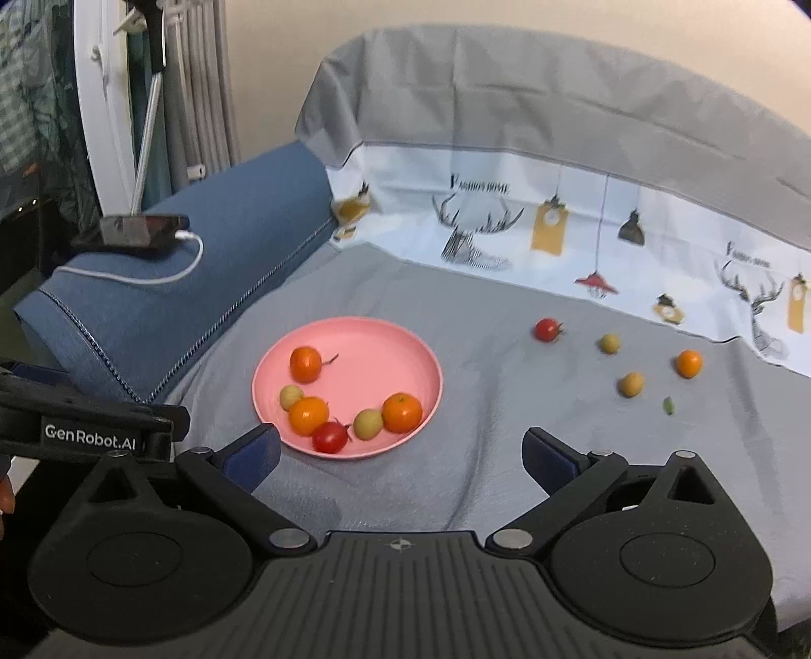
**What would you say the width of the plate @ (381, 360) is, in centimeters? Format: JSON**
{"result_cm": 19.9}

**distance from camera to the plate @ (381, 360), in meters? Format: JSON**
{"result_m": 0.443}

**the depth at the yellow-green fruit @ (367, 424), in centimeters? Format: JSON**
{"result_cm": 35.2}

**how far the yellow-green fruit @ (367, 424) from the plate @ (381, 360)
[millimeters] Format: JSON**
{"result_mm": 107}

